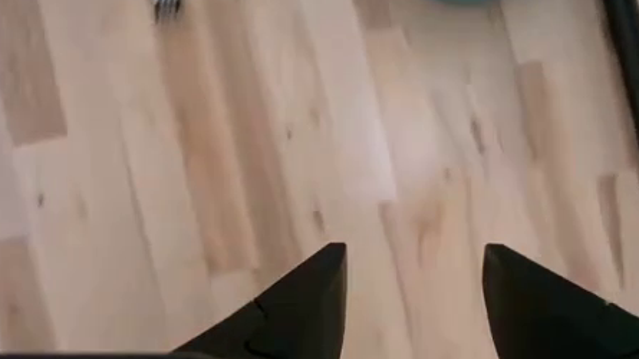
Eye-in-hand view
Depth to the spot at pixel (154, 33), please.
It's roughly 416 millimeters from the lens.
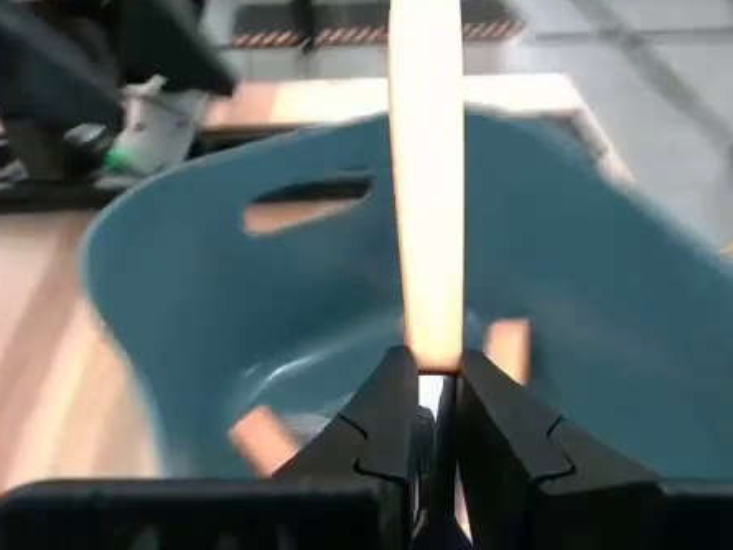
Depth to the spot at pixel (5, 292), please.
It's roughly 325 millimeters from the lens.
